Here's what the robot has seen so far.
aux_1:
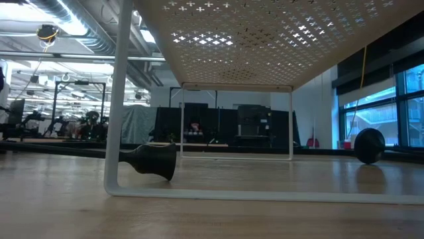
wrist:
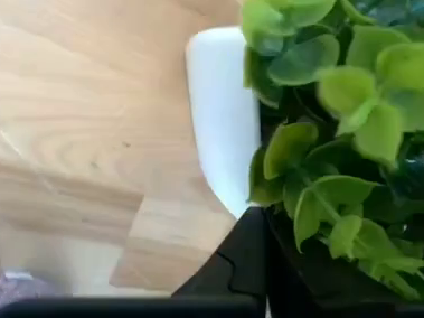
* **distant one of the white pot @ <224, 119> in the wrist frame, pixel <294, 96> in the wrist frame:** white pot @ <224, 119> in the wrist frame
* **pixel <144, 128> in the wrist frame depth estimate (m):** 0.154
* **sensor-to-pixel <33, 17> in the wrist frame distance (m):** 0.126
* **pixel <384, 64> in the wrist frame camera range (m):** 0.077
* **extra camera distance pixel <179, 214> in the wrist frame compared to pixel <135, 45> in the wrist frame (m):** 0.032
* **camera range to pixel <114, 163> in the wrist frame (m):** 0.153
